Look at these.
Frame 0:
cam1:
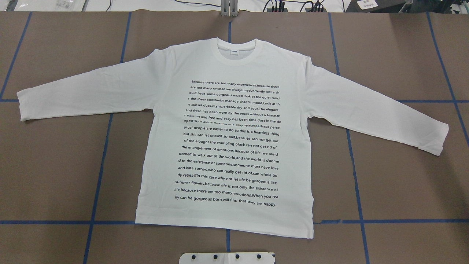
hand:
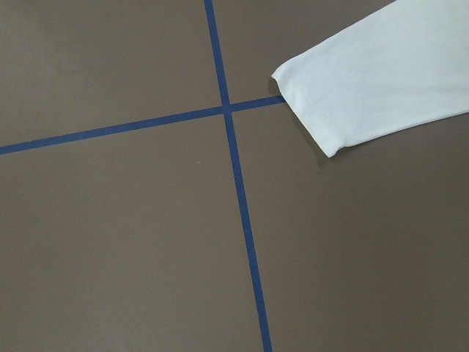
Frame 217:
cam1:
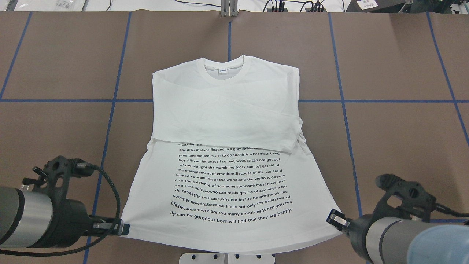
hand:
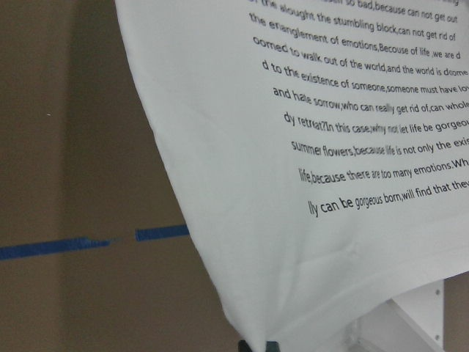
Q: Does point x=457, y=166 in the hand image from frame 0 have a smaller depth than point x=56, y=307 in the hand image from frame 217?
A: no
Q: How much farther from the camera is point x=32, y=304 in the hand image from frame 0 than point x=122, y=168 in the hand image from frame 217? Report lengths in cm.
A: 15.0 cm
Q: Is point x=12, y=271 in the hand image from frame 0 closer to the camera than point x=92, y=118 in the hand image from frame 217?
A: no
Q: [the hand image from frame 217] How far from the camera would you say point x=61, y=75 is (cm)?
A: approx. 26.4 cm
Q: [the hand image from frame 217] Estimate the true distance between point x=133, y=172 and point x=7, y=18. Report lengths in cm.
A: approx. 14.5 cm
